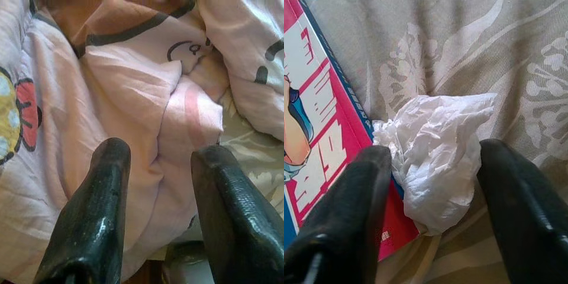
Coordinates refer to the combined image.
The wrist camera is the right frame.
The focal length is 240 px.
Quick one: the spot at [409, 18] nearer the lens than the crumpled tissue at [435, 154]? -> nope
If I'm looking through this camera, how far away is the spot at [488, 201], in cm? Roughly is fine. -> 10
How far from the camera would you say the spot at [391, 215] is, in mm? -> 104
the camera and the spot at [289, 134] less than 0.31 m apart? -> yep
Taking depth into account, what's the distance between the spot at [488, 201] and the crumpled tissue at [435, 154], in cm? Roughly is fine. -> 3
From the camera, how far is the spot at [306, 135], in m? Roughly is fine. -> 0.13
